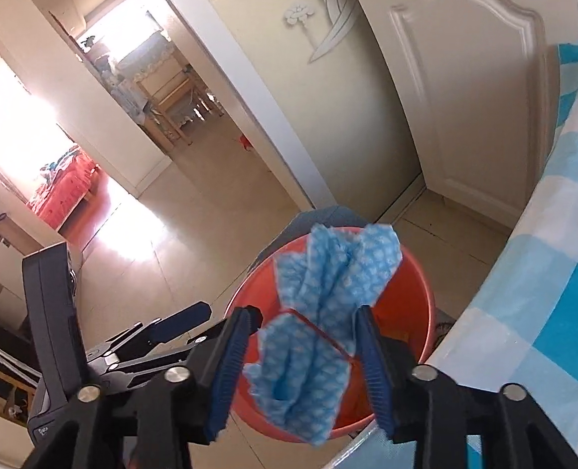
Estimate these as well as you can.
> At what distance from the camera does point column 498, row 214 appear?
Approx. 605 mm.
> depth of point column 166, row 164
Approx. 2295 mm.
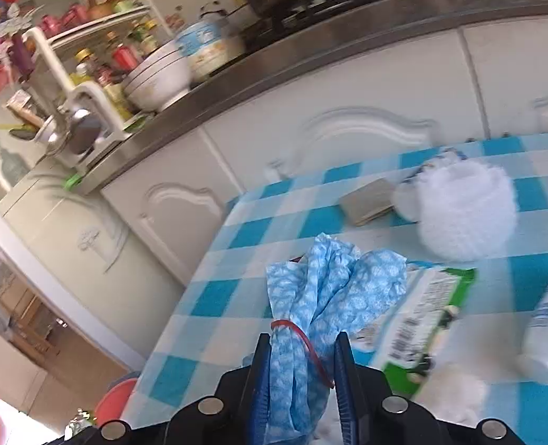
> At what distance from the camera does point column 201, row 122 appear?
Approx. 510 mm.
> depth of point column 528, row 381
Approx. 137 mm.
